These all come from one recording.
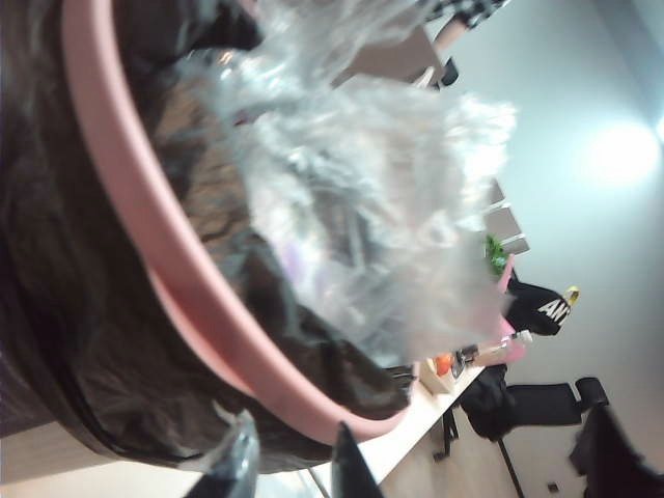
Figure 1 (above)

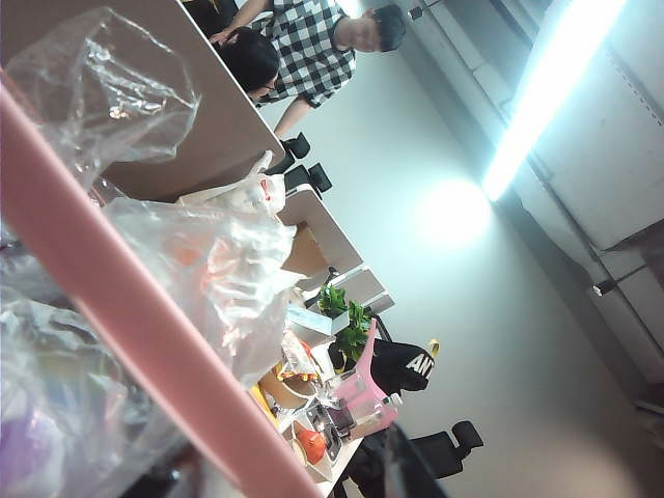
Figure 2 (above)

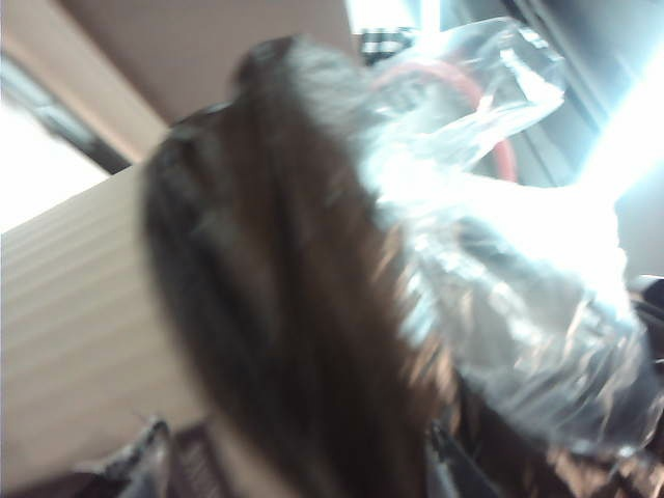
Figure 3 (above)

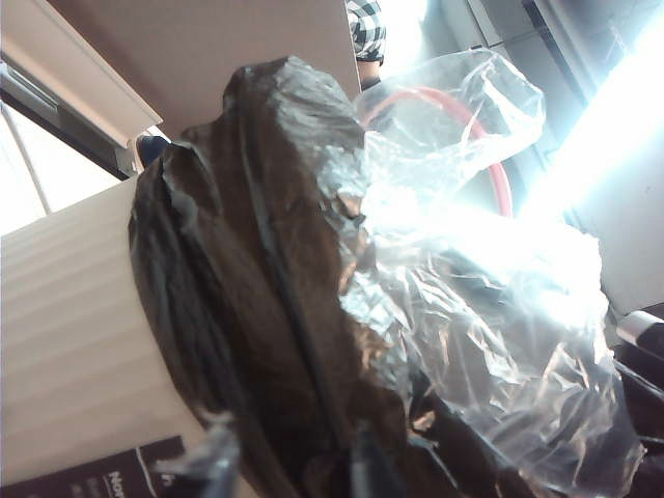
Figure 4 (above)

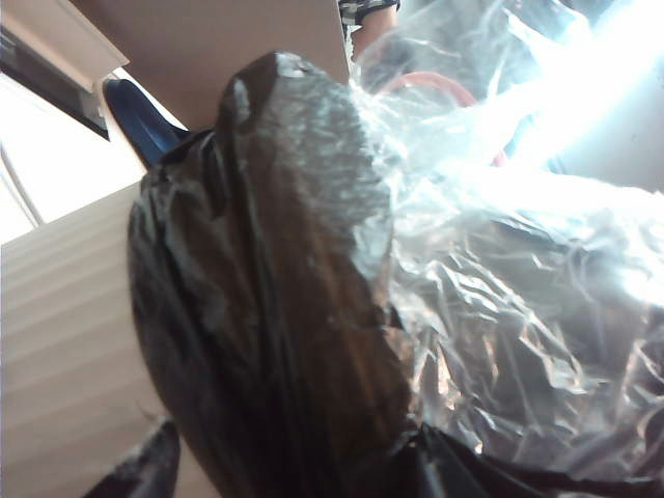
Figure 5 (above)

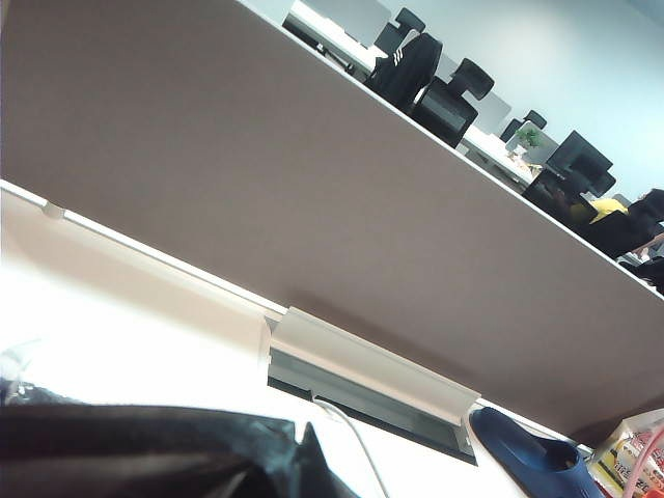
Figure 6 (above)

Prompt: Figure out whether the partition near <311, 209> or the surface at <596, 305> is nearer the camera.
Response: the partition near <311, 209>

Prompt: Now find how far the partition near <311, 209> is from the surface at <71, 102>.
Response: 29.1 cm

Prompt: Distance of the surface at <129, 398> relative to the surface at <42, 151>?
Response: 30.0 cm

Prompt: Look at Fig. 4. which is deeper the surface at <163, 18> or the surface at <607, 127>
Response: the surface at <607, 127>

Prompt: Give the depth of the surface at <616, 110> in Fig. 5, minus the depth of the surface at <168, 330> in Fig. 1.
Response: 292.4 cm

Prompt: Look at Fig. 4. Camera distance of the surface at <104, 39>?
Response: 55.9 cm

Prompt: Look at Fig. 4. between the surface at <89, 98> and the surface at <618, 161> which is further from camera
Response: the surface at <618, 161>

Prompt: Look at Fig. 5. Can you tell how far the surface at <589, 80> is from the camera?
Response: 308.7 cm

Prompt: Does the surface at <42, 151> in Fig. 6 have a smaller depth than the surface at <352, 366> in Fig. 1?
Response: no

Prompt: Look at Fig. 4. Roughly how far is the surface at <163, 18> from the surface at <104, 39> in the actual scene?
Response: 7.5 cm

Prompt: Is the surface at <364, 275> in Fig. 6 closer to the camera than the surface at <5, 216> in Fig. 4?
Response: no

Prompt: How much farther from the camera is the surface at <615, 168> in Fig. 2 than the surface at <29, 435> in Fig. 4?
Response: 300.4 cm

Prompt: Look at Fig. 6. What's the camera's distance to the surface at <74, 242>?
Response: 59.6 cm

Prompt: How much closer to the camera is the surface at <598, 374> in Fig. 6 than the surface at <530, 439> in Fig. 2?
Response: 391.4 cm

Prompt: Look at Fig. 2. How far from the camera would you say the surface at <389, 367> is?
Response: 197.5 cm

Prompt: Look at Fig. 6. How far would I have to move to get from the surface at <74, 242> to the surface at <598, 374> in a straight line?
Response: 85.0 cm

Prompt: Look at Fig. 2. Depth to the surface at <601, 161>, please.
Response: 323.2 cm

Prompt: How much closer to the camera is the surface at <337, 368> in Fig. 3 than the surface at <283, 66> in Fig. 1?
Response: 7.3 cm

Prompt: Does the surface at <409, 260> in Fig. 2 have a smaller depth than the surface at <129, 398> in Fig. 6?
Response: no

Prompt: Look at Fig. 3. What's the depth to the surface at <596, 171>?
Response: 343.9 cm

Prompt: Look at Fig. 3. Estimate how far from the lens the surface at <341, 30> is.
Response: 64.7 cm

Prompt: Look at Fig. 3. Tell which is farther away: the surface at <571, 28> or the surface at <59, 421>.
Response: the surface at <571, 28>

